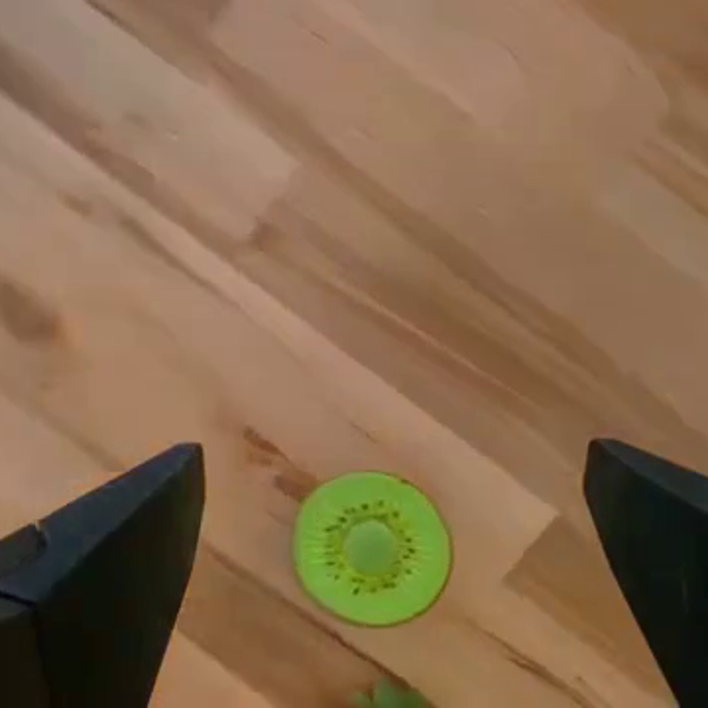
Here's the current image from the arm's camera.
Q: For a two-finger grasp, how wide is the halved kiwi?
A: 4.9 cm
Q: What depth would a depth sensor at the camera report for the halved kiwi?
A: 19.9 cm
